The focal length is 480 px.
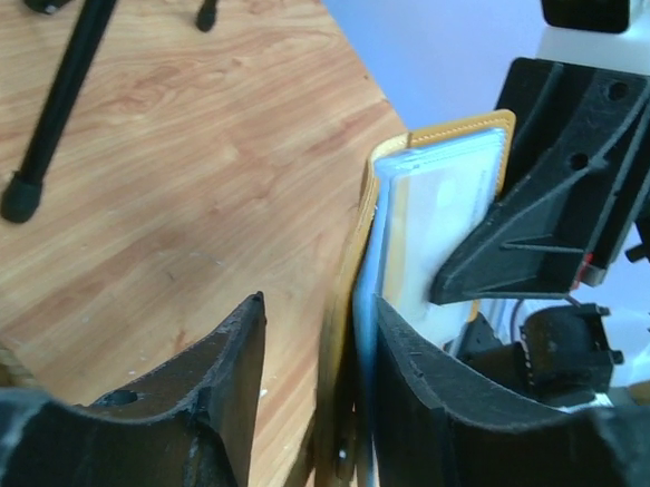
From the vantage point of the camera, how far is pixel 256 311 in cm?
12.7

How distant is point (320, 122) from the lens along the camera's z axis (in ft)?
1.767

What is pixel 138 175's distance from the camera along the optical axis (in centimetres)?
33.6

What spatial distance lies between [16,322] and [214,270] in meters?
0.134

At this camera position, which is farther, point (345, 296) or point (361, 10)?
point (361, 10)

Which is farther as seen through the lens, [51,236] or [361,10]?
[361,10]

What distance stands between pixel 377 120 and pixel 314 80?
0.115 m

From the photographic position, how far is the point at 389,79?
718 mm

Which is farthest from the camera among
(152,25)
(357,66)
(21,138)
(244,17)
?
(357,66)

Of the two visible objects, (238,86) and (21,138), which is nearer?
(21,138)

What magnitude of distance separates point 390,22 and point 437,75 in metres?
0.099

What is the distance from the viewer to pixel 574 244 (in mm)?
218

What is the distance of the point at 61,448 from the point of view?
36 mm

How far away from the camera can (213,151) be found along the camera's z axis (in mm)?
400

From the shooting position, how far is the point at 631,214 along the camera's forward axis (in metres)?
0.220

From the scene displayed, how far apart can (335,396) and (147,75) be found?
1.118ft

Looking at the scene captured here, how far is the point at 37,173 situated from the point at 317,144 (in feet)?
1.013

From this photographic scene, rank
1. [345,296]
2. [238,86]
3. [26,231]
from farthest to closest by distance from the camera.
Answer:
[238,86] > [26,231] > [345,296]

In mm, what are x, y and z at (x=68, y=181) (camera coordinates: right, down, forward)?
(-159, -39, 297)

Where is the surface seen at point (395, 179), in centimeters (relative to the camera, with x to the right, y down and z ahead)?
(2.2, -2.0, 14.9)

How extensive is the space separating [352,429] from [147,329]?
202 millimetres

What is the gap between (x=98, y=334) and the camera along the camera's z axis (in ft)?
0.894

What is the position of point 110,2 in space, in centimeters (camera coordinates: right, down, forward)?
(-9.8, -11.0, 21.8)
